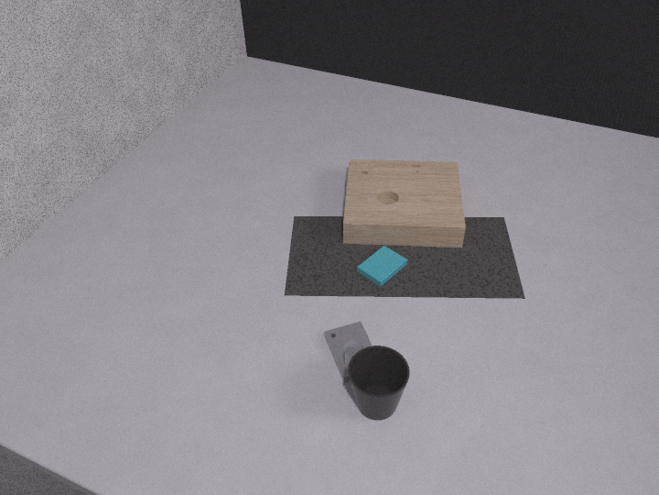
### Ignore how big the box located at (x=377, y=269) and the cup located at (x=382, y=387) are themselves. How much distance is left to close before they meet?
19.2 cm

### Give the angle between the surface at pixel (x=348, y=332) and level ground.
0°

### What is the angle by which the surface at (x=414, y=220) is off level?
0°

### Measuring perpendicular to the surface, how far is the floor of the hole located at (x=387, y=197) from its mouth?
1.9 cm

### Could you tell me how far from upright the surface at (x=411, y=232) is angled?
0°

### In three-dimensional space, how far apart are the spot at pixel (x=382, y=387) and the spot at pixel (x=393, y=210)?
35.3 cm

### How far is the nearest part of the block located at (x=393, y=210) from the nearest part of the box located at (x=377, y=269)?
1.4 cm

